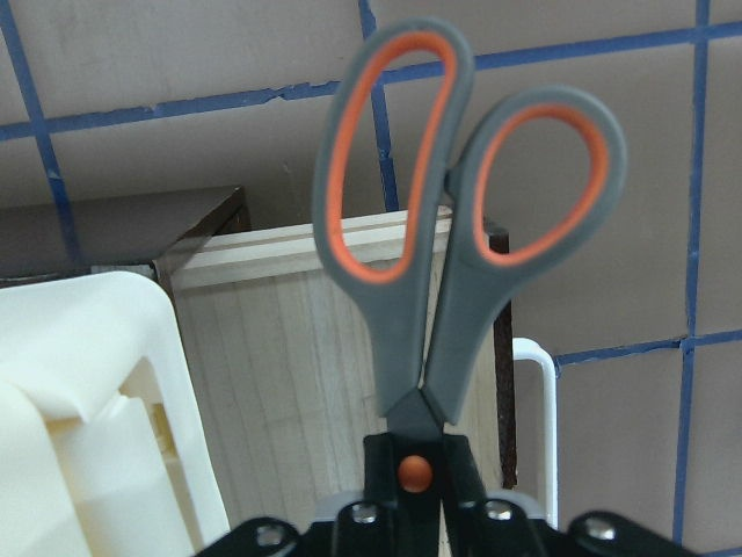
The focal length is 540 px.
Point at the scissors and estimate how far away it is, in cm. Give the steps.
Position in the image: (480, 279)
Edge pixels: (323, 140), (521, 286)
Apparent span = √((521 - 323)² + (286 - 140)²) = 246 px
True span ≈ 6.4 cm
Distance = focal length × true span / apparent span = 540 × 6.4 / 246 = 14.0 cm
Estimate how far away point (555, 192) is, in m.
0.412
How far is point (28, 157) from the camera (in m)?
0.381
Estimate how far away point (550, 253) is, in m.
0.136
